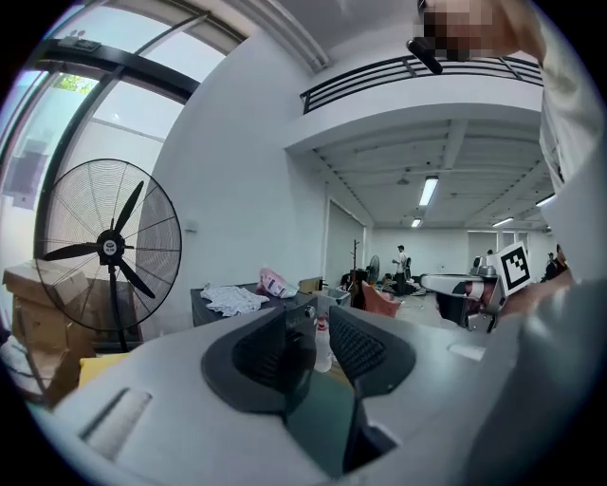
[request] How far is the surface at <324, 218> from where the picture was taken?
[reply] Roughly 2.4 metres
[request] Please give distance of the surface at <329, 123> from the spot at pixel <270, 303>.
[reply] Roughly 1.6 metres
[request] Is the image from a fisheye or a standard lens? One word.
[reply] Fisheye
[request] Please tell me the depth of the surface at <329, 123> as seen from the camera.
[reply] Roughly 1.2 metres
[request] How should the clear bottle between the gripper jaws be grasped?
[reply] Centre the jaws on its body and close gently so it doesn't get crushed or tipped over.
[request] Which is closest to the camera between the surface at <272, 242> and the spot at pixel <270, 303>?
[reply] The spot at pixel <270, 303>
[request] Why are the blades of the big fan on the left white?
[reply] They aren't white; the blades on that fan are black.
